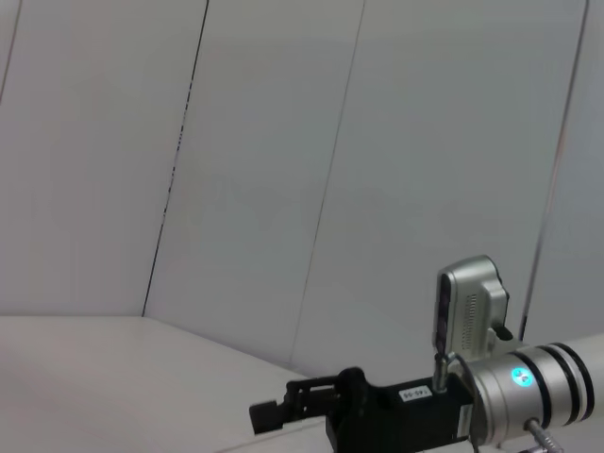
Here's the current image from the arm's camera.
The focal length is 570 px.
Estimate how far pixel (287, 125) lies from pixel (295, 87) in the physical scene. In cm, please. Leave out the unit. -> 7.4
In this picture, how far from the camera is pixel (287, 125) in cm? Leave out the unit. -> 108.3
What's the camera's distance to pixel (295, 87) in cm? Leave out the unit. -> 108.1
Measured from the camera, is pixel (259, 140) farther than pixel (435, 93)? -> Yes.
need distance pixel (182, 262) to pixel (259, 140)
In cm, please. Leave out the unit. -> 30.2
Say whether pixel (182, 262) sits closer to the lens than pixel (454, 135) does. -> No.
